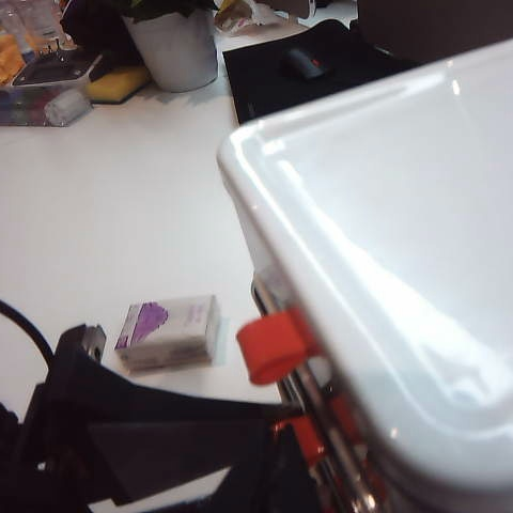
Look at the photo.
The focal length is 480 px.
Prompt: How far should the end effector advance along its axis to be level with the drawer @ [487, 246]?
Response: About 3.5 cm.

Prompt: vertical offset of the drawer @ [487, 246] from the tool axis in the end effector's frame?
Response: Up by 2.5 cm.

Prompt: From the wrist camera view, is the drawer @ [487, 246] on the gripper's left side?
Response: No.

